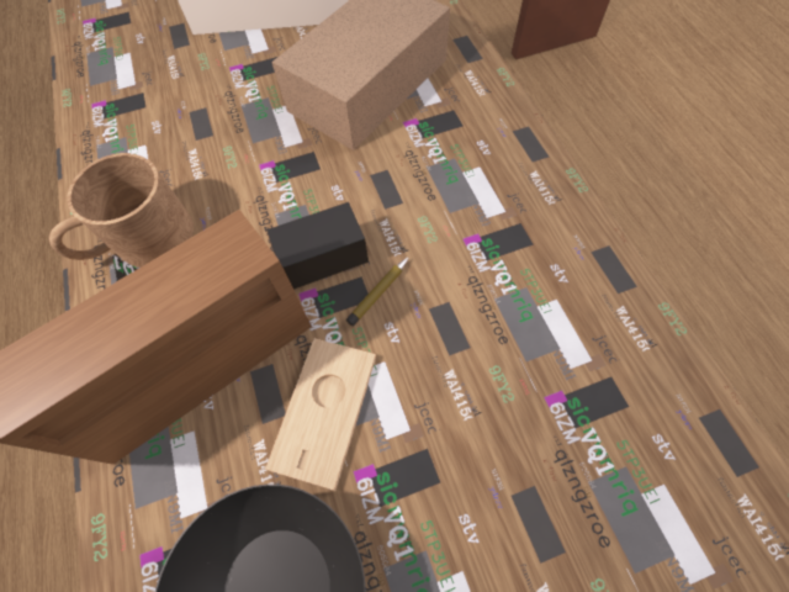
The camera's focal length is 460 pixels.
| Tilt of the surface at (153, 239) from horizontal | 90 deg |
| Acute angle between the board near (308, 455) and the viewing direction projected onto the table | 19 deg |
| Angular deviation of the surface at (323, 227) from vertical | 90 deg |
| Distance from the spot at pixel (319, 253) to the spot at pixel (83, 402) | 8.8 inches |
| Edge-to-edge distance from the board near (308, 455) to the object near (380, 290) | 0.9 inches |
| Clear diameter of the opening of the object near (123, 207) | 3.1 inches |
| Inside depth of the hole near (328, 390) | 0.3 inches |
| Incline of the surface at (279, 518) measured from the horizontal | 47 deg |
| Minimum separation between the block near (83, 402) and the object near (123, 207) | 3.9 inches |
